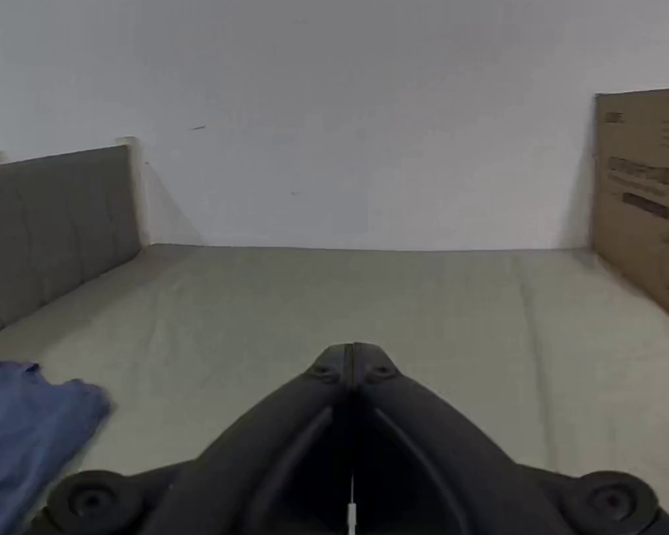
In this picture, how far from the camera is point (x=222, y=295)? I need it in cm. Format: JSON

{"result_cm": 87}

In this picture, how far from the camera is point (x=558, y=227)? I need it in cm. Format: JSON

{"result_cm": 104}

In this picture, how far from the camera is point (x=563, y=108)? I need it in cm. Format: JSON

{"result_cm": 91}

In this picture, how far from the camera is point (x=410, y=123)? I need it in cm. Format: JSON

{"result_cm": 100}

